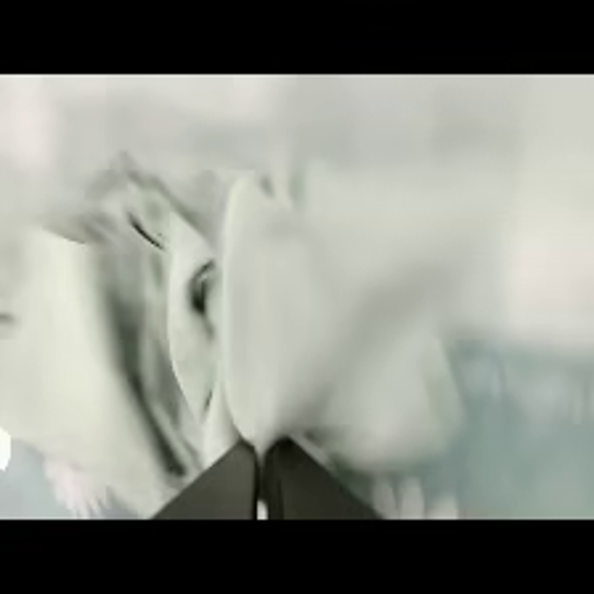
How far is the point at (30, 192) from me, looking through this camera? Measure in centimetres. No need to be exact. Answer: About 50 centimetres.
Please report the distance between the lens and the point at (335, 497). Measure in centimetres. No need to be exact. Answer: 14 centimetres, roughly.
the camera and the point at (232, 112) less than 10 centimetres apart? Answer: No
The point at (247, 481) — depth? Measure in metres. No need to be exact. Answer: I'd say 0.15 metres.
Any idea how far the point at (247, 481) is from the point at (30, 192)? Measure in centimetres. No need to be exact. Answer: I'd say 42 centimetres.
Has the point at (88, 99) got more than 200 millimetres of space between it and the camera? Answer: Yes
